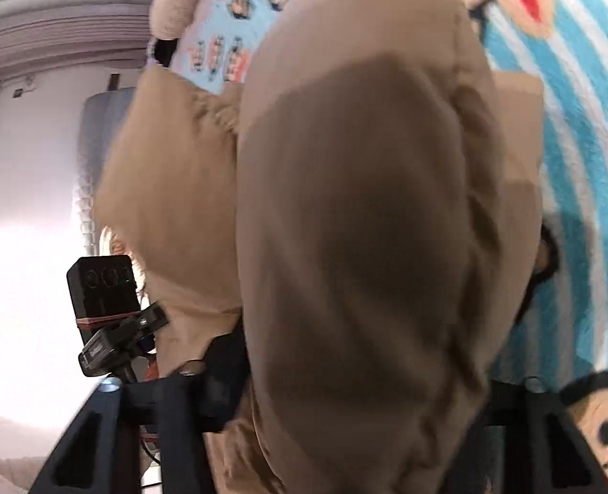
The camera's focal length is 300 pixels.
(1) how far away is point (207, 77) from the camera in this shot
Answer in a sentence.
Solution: In camera coordinates, point (207, 77) has a depth of 15.8 inches.
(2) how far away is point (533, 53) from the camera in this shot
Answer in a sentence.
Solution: In camera coordinates, point (533, 53) has a depth of 3.0 inches.
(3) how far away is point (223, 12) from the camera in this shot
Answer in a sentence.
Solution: In camera coordinates, point (223, 12) has a depth of 13.1 inches.
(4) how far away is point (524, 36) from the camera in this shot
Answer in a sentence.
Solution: In camera coordinates, point (524, 36) has a depth of 3.0 inches.
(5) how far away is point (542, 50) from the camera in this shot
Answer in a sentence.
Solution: In camera coordinates, point (542, 50) has a depth of 2.8 inches.
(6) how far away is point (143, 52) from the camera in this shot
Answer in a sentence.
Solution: In camera coordinates, point (143, 52) has a depth of 62.6 inches.
